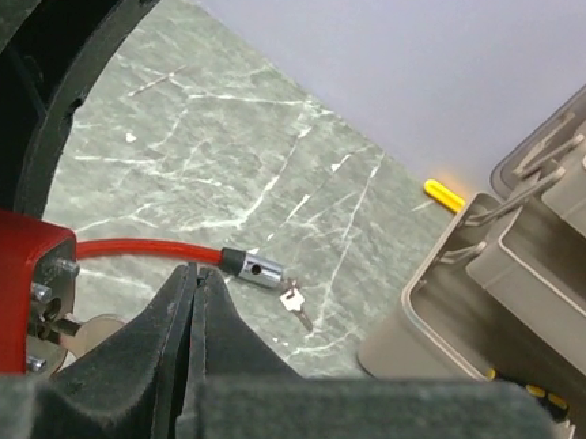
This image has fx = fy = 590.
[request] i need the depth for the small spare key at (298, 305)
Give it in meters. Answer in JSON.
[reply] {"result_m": 0.577}
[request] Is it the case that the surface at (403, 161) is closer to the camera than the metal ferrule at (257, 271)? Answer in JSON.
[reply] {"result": false}
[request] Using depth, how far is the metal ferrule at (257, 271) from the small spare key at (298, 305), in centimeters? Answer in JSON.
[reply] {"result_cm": 5.3}
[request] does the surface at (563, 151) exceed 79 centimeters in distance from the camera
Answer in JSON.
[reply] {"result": false}
